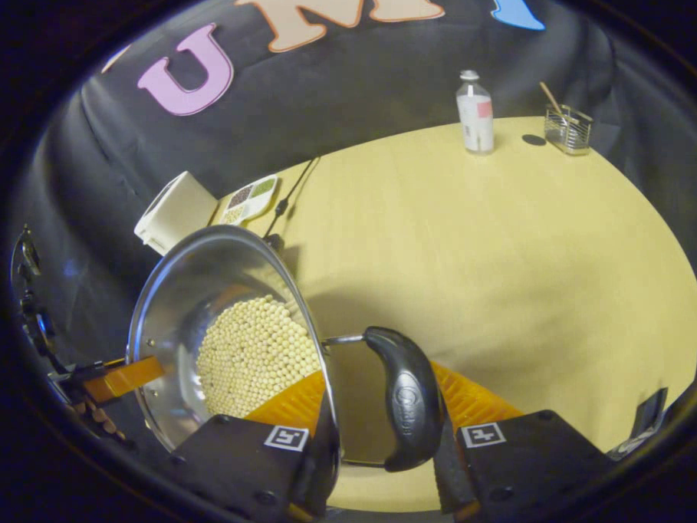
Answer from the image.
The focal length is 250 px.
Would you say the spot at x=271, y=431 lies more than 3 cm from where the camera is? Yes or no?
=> Yes
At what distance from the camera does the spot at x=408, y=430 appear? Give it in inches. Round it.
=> Approximately 3 in
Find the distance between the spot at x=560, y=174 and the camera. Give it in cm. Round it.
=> Approximately 28 cm
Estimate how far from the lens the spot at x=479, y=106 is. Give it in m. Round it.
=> Approximately 0.28 m
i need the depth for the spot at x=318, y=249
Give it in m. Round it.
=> Approximately 0.39 m
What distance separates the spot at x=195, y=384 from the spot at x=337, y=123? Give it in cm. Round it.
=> Approximately 62 cm
